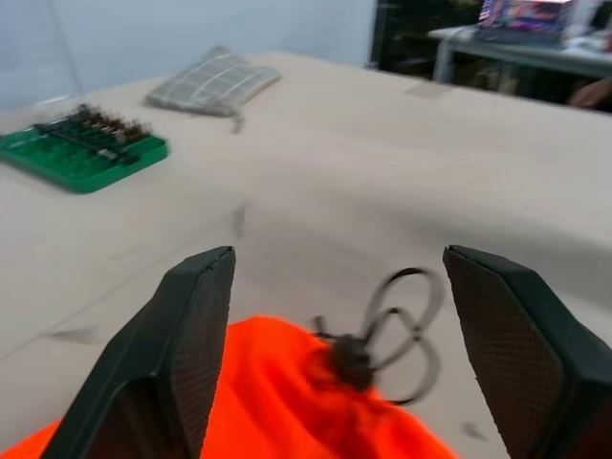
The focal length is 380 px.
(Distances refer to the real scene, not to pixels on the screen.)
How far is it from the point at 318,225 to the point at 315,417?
0.510ft

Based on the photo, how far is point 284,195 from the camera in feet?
1.066

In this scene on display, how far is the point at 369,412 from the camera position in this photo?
6.28 inches

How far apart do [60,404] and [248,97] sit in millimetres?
444

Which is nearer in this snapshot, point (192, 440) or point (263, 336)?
point (192, 440)

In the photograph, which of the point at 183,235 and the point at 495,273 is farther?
the point at 183,235

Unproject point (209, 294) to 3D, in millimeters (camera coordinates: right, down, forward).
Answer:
(-20, 14, 80)

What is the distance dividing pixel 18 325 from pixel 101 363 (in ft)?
0.630

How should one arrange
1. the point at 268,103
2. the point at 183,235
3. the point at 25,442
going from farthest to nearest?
the point at 268,103, the point at 183,235, the point at 25,442

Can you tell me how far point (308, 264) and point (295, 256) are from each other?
1.2 centimetres

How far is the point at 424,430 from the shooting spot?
0.516 ft

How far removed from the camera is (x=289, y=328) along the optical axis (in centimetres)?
19.1

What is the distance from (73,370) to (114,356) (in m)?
0.155

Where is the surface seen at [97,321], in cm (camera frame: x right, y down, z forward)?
(-11.7, 5.2, 21.0)

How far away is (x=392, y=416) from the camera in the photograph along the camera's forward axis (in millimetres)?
159

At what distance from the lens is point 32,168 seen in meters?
0.345

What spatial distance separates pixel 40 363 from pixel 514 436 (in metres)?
0.211

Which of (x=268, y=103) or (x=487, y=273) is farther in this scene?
(x=268, y=103)

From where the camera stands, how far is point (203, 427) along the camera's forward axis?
0.237ft

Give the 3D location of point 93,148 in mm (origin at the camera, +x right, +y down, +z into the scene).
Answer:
(-200, -76, 351)

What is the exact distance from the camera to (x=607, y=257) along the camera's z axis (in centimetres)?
26.7

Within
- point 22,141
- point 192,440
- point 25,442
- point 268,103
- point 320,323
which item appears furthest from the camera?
point 268,103

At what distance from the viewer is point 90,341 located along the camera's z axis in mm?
198
